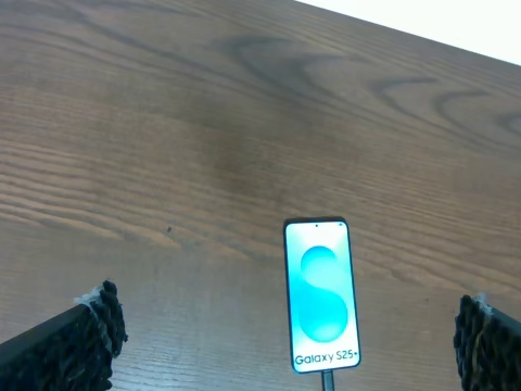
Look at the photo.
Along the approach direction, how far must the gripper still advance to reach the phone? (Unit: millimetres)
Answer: 218 mm
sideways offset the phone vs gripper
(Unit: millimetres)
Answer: 33 mm to the right
